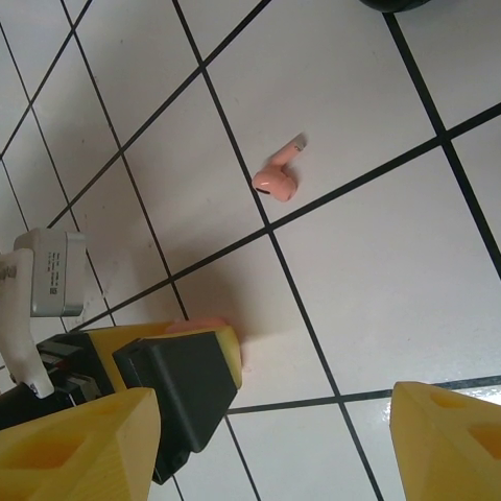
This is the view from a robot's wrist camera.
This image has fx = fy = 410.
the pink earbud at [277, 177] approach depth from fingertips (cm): 13
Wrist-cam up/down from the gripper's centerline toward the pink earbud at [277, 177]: up
